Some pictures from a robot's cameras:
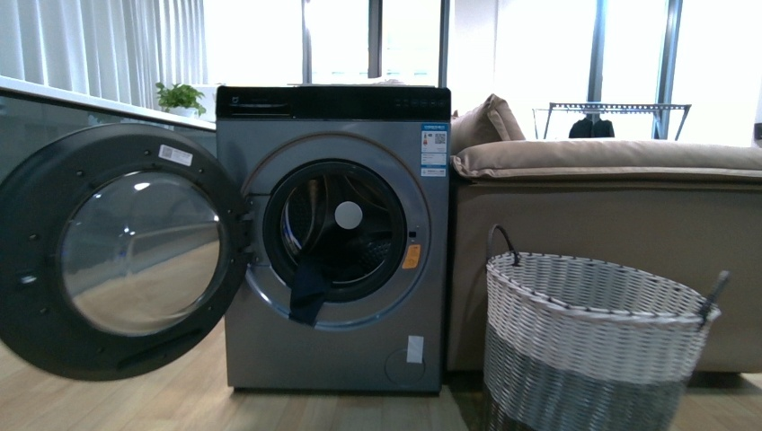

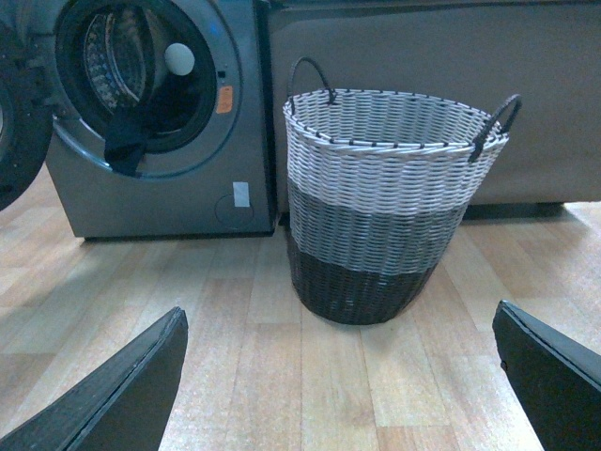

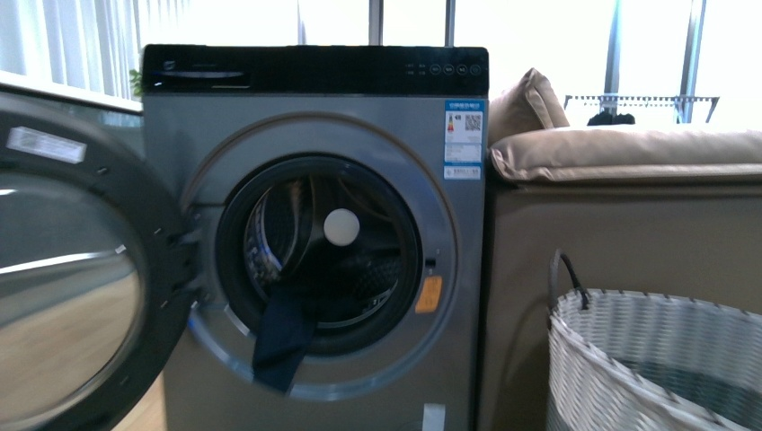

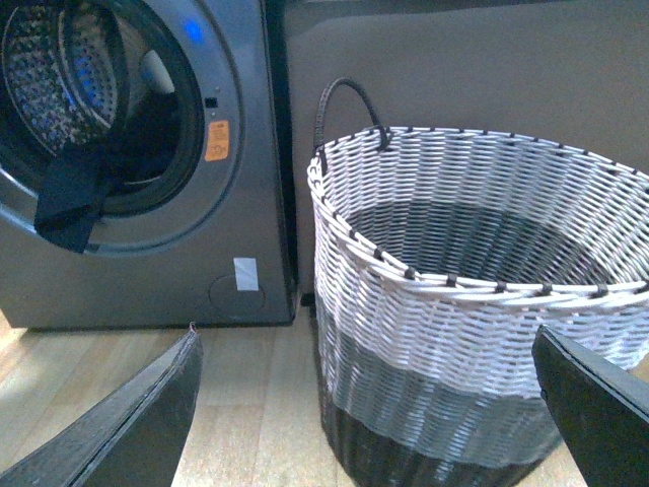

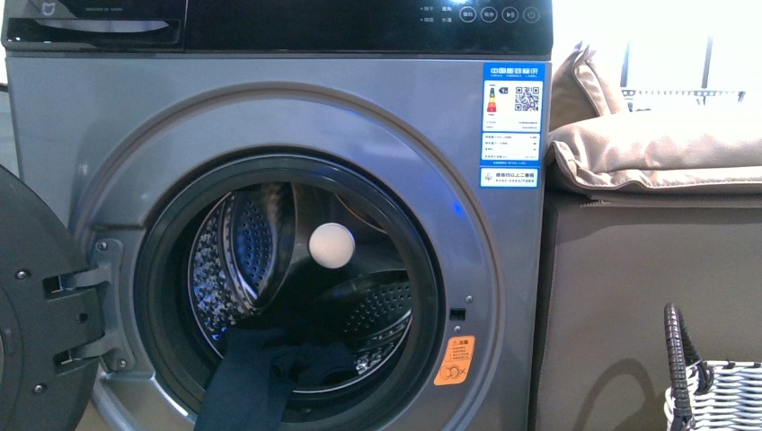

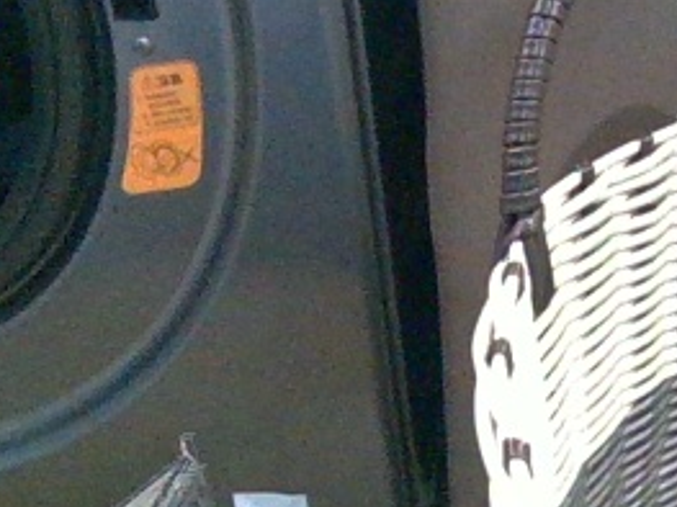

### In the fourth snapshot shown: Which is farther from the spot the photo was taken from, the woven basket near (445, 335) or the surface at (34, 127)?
the surface at (34, 127)

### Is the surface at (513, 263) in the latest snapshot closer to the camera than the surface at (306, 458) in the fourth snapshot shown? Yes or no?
yes

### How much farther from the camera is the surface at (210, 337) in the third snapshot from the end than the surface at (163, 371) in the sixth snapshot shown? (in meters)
0.313m

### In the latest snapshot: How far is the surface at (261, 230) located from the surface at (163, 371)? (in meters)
roughly 0.100m

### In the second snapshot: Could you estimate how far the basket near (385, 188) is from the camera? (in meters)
roughly 0.643m

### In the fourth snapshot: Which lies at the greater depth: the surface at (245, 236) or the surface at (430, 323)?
the surface at (245, 236)

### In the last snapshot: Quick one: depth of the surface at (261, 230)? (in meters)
roughly 0.455m

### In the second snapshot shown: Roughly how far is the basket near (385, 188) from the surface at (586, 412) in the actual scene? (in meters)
roughly 0.587m

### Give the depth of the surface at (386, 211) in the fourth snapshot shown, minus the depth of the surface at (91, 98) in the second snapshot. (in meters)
-0.230m

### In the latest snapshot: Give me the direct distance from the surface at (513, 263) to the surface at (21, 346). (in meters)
roughly 0.312m

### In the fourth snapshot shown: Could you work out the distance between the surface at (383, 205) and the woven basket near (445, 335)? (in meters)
roughly 0.354m

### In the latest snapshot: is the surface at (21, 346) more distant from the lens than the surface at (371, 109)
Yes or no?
yes

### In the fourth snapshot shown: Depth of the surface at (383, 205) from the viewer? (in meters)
roughly 0.647m

